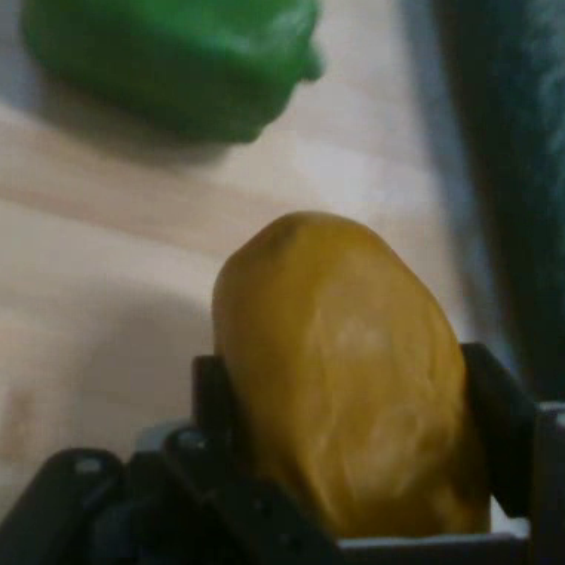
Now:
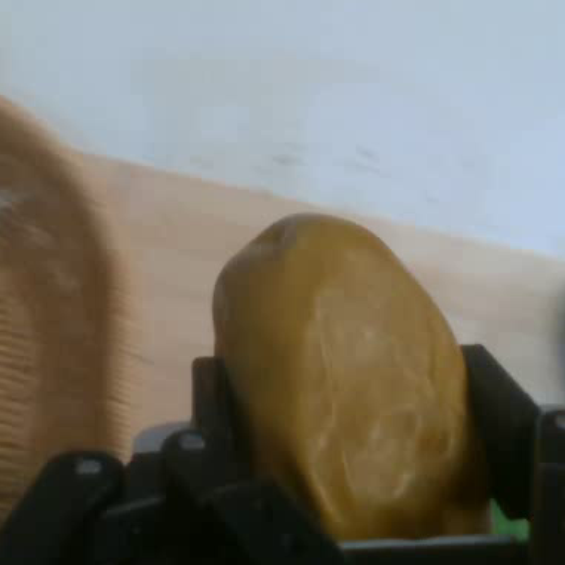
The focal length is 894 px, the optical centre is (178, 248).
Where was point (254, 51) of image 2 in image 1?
out of view
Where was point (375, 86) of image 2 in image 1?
out of view
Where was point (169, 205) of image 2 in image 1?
out of view
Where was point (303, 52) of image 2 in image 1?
out of view
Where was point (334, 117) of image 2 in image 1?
out of view
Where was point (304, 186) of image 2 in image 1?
out of view
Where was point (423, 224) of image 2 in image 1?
out of view
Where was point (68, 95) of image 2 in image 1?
out of view
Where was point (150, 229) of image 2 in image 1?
out of view
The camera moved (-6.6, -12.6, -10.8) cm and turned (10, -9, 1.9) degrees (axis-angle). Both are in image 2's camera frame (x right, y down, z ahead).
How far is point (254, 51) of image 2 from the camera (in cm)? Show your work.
Match in image 1: out of view, so can't triangulate
Depth by eye ≈ 52.2 cm
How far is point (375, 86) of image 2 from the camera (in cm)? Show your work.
Match in image 1: out of view, so can't triangulate
Depth by eye ≈ 51.8 cm
